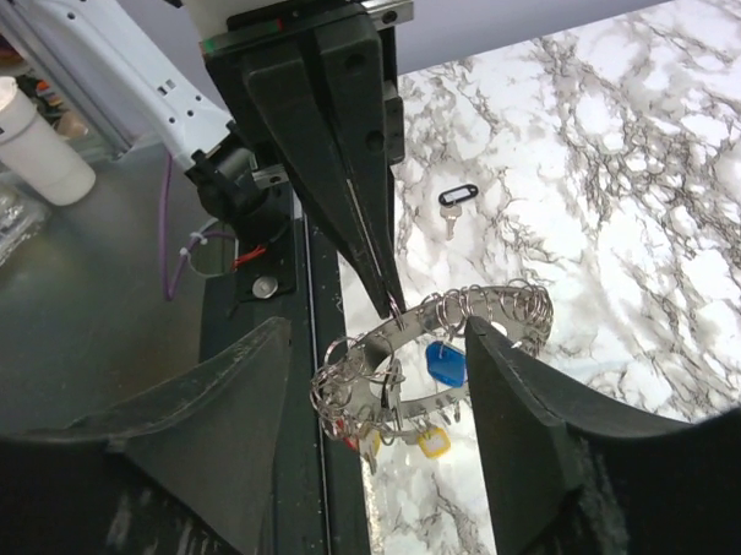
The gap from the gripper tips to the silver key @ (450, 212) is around 16.8 inches.
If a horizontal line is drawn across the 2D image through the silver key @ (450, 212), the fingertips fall below it.
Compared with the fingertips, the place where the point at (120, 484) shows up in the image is lower.
